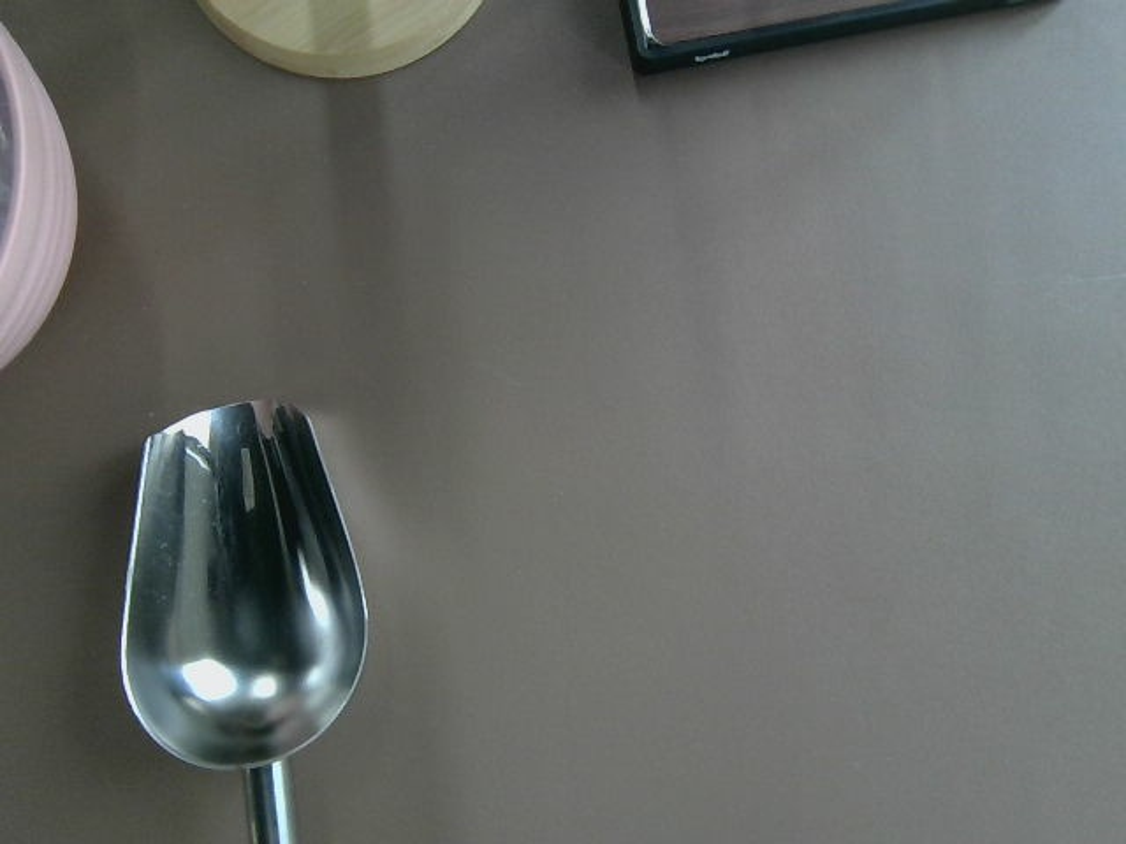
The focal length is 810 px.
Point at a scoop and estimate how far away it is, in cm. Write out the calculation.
Location: (245, 607)
Edge pixels: (232, 769), (265, 401)
Size in pixels = sqrt((265 - 232)^2 + (769 - 401)^2) = 369 px
Actual size ≈ 14.9 cm
Distance = focal length * actual size / size in pixels = 810 * 14.9 / 369 = 32.7 cm
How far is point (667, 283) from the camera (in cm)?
36.6
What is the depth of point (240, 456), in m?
0.345
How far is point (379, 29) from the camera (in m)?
0.358
